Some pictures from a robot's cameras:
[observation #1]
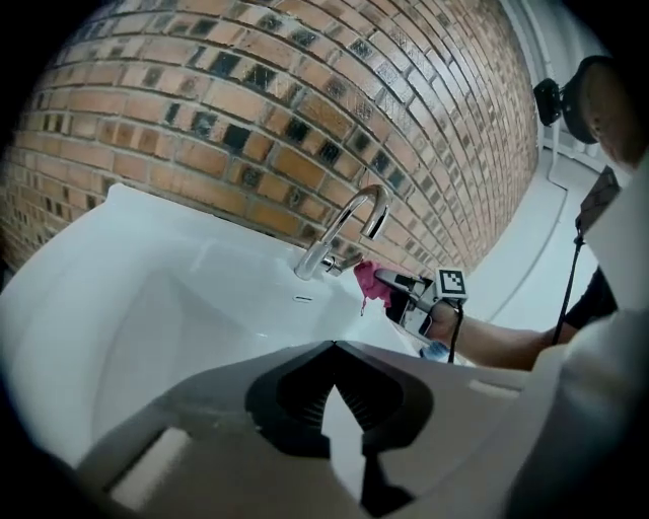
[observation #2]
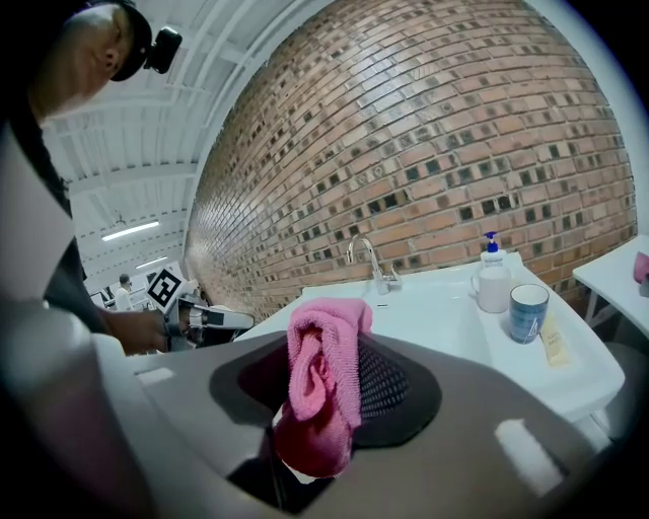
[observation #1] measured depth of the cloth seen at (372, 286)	32.7 cm.
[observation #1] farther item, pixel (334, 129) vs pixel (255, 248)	Pixel (255, 248).
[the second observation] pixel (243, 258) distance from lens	135.9 cm.
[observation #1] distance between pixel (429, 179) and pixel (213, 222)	59.7 cm.
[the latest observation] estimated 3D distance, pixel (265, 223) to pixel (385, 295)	86.5 cm.
